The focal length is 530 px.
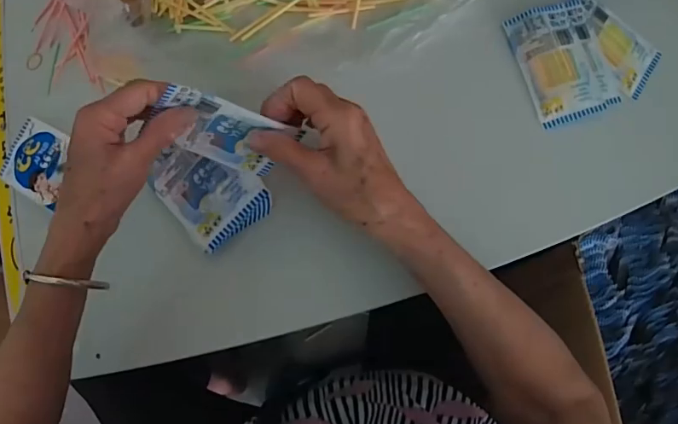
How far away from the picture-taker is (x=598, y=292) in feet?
1.94

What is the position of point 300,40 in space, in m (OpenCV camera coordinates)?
(-0.030, -0.149, 0.439)

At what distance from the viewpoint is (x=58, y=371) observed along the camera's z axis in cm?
31.9

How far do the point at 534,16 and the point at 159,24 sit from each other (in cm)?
34.9

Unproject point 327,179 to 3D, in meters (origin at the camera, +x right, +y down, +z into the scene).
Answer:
(-0.007, -0.020, 0.326)

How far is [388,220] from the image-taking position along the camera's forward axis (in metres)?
0.33

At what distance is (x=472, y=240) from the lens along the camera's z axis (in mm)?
456

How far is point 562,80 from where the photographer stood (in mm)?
414

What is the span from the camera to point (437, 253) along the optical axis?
0.33m

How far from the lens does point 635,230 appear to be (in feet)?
2.01

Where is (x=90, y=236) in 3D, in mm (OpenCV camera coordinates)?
(-153, 17, 299)

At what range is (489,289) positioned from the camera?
1.111ft

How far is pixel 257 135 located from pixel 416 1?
0.678 feet

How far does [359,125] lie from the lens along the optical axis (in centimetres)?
32.8

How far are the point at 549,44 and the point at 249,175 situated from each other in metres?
0.28
